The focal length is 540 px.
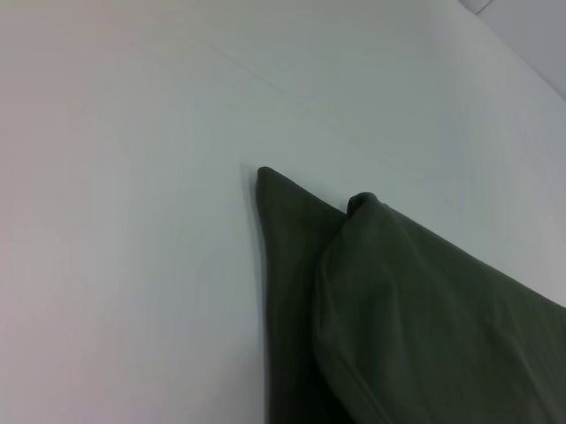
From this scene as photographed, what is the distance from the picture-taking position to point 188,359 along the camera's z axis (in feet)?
0.663

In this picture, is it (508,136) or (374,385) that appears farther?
(508,136)

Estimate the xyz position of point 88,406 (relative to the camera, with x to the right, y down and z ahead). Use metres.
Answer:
(-0.059, 0.060, 0.169)

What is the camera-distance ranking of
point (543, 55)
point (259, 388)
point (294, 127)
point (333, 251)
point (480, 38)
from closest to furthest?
point (259, 388), point (333, 251), point (294, 127), point (480, 38), point (543, 55)

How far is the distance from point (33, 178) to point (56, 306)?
52 mm

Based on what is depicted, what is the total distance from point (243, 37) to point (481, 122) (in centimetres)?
36.4

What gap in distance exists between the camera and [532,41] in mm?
977

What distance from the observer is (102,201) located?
216 mm

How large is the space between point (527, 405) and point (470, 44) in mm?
600

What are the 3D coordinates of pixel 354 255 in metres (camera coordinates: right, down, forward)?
(0.043, 0.022, 0.300)

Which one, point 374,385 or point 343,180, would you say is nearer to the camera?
point 374,385

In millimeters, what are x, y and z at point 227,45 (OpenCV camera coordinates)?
(-32, -110, 348)

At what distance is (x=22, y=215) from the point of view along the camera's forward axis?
0.627ft

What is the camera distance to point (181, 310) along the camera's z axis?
21.2 cm

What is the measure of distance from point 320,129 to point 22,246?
0.227 meters

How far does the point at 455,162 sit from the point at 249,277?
0.319 meters

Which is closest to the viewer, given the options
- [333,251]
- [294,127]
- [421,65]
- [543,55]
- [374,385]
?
[374,385]

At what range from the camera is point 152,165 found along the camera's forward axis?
0.245 meters

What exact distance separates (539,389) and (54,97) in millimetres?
332

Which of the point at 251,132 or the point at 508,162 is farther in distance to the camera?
the point at 508,162

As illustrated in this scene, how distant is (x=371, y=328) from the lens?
0.896 feet

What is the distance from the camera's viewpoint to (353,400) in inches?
9.47

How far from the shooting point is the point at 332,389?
0.238 m
